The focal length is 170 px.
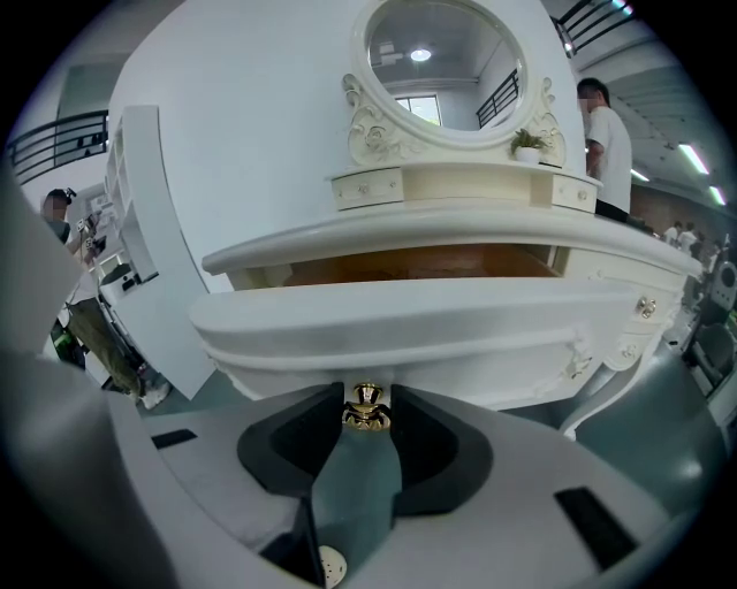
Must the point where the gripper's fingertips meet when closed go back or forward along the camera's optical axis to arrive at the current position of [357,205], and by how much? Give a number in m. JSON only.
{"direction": "forward", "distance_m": 0.284}

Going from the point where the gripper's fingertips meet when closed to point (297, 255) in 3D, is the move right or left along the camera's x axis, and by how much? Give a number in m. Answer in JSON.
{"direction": "left", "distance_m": 0.062}

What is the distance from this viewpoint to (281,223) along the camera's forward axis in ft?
1.984

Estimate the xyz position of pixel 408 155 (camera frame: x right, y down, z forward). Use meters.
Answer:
(0.102, -0.390, 0.396)

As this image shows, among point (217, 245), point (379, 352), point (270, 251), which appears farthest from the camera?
point (217, 245)

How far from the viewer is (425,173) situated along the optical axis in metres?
0.354

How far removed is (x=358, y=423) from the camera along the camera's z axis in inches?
3.86

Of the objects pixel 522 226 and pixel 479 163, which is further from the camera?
pixel 479 163

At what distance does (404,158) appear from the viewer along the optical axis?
40.0 centimetres

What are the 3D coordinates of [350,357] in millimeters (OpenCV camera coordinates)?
(-12, 36, 99)

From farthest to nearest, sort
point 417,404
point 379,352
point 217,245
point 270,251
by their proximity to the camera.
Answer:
point 217,245 → point 270,251 → point 379,352 → point 417,404

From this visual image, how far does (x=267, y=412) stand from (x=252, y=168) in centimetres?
82.0

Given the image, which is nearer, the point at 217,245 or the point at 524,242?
the point at 524,242

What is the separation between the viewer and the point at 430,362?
0.098 metres

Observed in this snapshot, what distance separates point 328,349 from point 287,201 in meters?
0.663

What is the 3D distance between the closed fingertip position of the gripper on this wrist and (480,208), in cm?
15.3

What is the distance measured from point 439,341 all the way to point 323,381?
0.252 feet

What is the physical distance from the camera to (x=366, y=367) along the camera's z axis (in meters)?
0.100

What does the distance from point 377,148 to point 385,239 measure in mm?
453

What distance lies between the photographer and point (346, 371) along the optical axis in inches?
3.97

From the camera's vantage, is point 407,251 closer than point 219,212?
Yes

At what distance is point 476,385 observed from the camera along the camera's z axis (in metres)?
0.106

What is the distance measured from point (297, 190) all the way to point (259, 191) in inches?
7.15

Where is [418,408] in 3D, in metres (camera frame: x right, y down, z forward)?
(0.022, 0.054, 0.073)

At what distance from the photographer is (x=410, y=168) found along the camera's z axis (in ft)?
1.100

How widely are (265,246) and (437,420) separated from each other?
0.619ft

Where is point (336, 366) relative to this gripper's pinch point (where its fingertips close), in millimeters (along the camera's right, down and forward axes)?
(-14, -11, -6)
